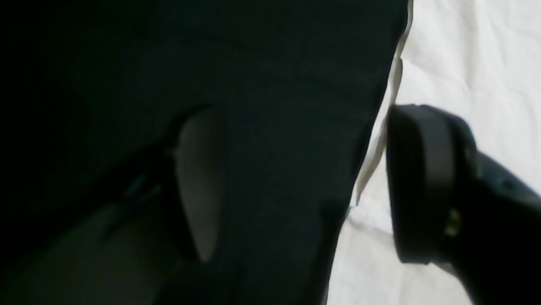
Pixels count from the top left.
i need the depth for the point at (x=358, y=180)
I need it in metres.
0.246
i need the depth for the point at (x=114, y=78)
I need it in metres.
0.247
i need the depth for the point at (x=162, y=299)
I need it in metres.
0.235
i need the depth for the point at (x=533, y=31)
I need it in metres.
0.267
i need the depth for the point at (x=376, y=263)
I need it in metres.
0.238
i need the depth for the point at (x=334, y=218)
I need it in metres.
0.242
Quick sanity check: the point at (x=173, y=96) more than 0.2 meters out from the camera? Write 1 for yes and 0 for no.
1
